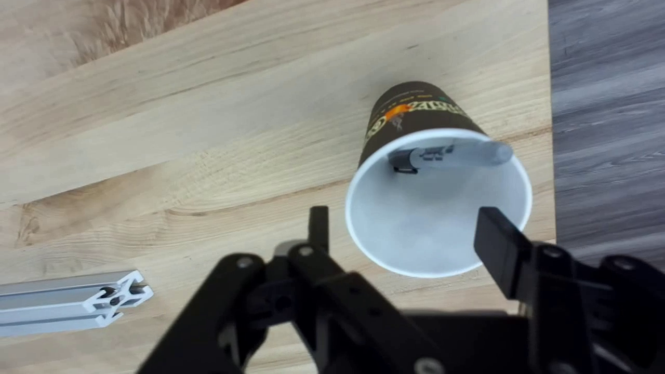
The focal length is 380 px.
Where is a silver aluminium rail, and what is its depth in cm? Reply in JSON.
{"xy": [68, 304], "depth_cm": 36.0}
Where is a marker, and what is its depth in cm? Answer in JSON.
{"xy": [452, 155], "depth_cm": 18.4}
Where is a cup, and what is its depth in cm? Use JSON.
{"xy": [420, 111], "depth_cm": 19.6}
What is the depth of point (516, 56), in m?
0.246
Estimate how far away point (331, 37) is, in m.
0.246
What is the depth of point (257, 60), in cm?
25.7
